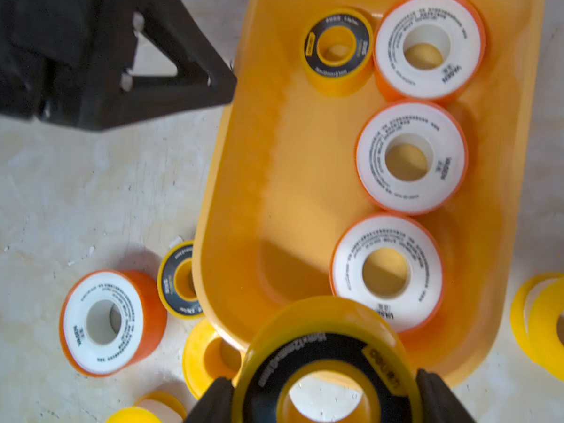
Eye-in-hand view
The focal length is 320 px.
Would turning the camera right reduce the error in centring the white-faced spools? Format: JSON
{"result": "yes"}
Would the black-faced yellow tape spool need a longer hook than the white-faced spools to pull it in to the camera? Format: JSON
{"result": "no"}
Cutting the print down the middle and keeping only the right piece, would you still have most of the white-faced spools? Format: JSON
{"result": "yes"}
